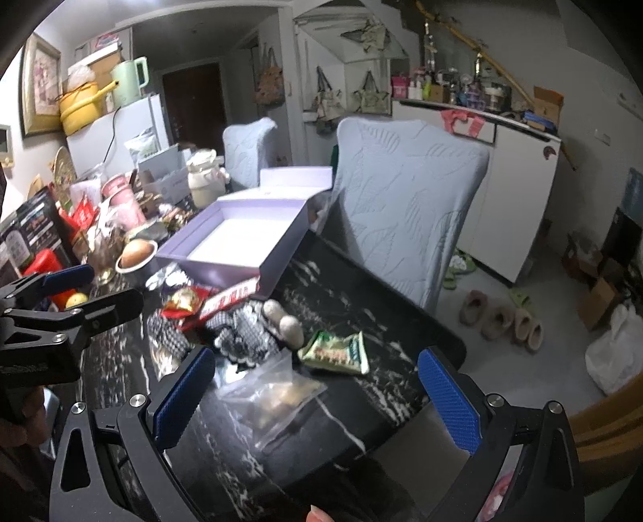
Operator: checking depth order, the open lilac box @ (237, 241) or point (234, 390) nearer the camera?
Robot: Point (234, 390), I think.
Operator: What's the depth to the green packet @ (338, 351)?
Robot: Depth: 26.0 cm.
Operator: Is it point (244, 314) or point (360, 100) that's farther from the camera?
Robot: Probably point (360, 100).
